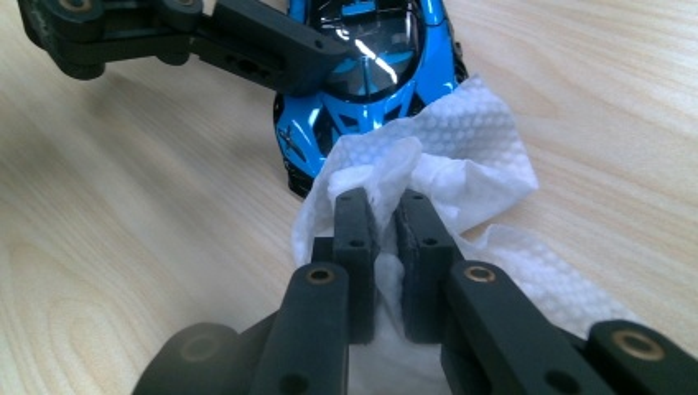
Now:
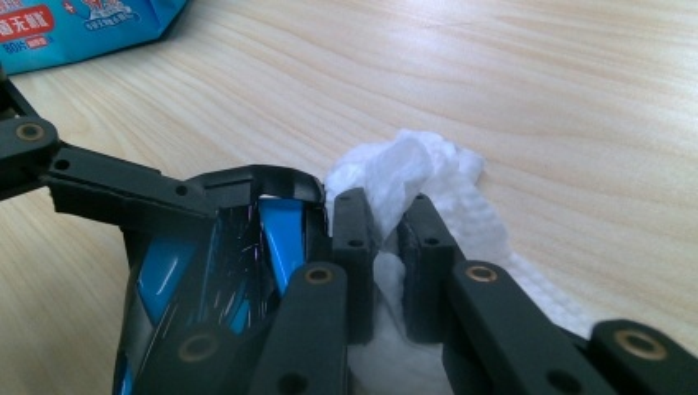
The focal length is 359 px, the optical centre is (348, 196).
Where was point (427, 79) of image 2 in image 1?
out of view
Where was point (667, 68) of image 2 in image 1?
out of view
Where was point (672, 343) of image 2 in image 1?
on the gripper
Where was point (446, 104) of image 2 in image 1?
out of view
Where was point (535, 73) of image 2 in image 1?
out of view
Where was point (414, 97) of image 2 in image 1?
out of view
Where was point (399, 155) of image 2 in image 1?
moved
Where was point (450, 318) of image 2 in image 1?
on the gripper
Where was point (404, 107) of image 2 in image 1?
out of view
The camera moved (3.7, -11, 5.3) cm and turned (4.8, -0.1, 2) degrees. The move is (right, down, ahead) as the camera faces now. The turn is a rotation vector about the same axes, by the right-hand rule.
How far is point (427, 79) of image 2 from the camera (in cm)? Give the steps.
Same point in image 1: out of view, so can't triangulate
Depth by eye ≈ 16.6 cm
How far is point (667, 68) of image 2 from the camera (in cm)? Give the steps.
Same point in image 1: out of view, so can't triangulate
Depth by eye ≈ 14.3 cm
